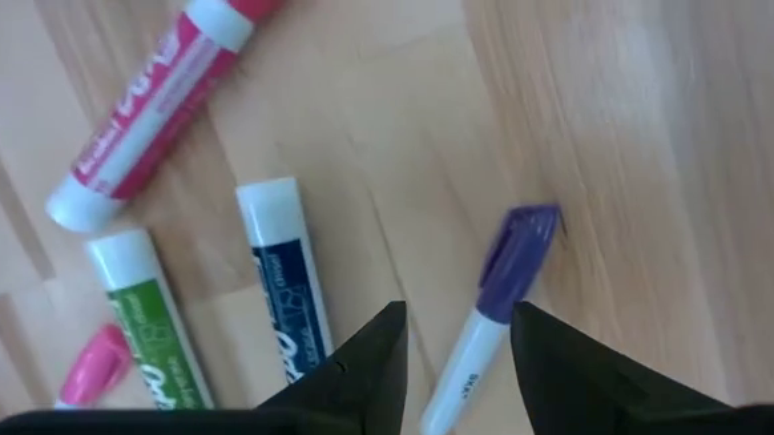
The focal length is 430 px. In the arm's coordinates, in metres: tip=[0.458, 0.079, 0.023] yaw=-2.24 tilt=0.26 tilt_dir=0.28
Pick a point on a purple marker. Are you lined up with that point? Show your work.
Purple marker: pixel (486, 315)
Spot straight below the gripper: (470, 281)
Gap right in the picture ≈ 0.006 m
Gap up in the picture ≈ -0.007 m
Picture right, in the arm's axes = (cos(yaw), sin(yaw)) = (cos(-2.24), sin(-2.24)) = (-0.620, -0.784)
Picture up, in the arm's axes = (-sin(yaw), cos(yaw)) = (0.784, -0.620)
Move = gap right × picture right + gap up × picture up = 0.006 × (-0.620, -0.784) + (-0.007) × (0.784, -0.620) = (-0.009, 0.000) m
New position = tip + move = (0.458, 0.079) + (-0.009, 0.000) = (0.449, 0.079) m
Distance to move = √((-0.009)² + 0.000²) = 0.009 m
Lined up (within 0.02 m)? 0.009 < 0.02, so yes
